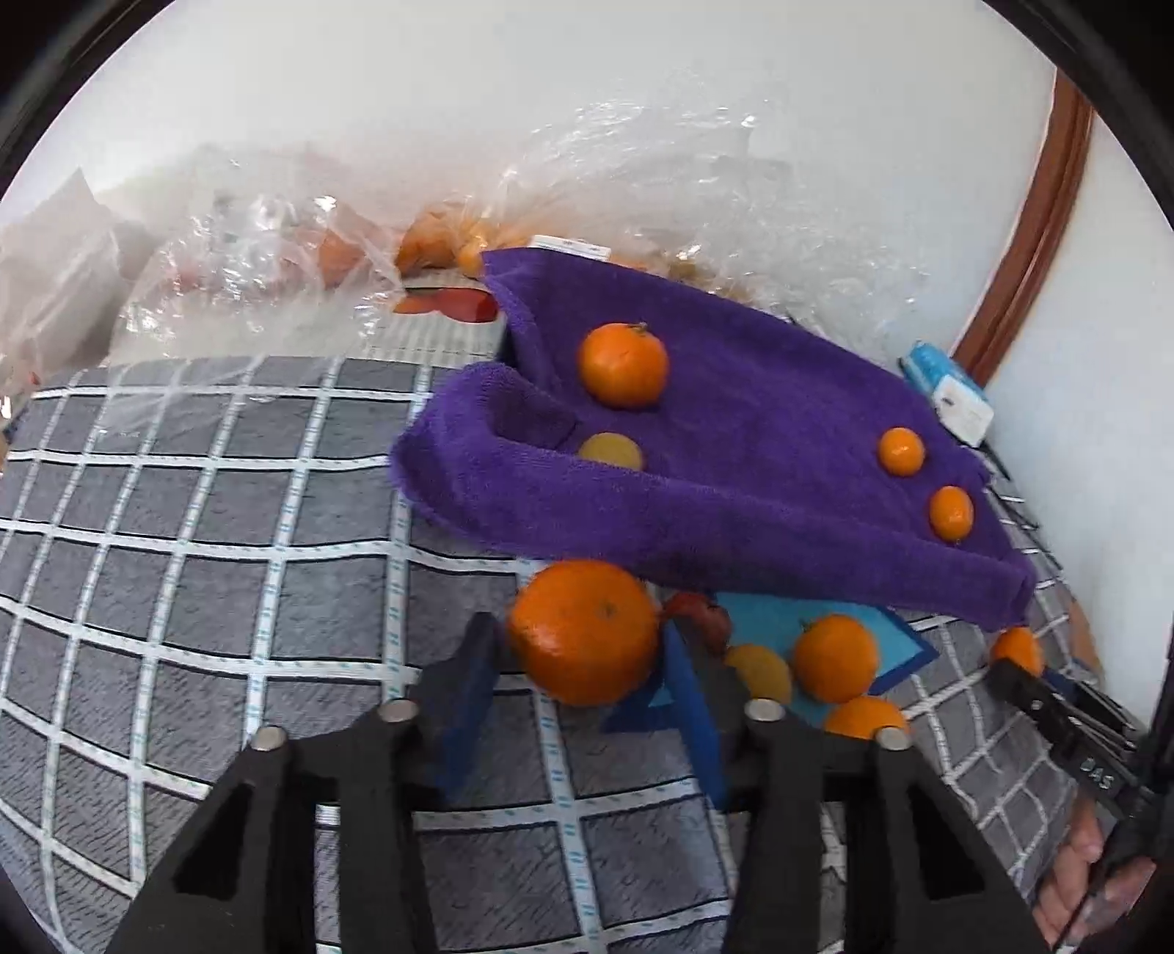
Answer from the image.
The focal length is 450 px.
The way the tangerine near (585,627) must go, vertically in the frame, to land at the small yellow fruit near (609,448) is up.
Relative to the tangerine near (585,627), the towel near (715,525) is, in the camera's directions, 4.1 centimeters to the right, 2.3 centimeters up and 3.3 centimeters forward.
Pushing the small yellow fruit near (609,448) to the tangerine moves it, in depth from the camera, closer
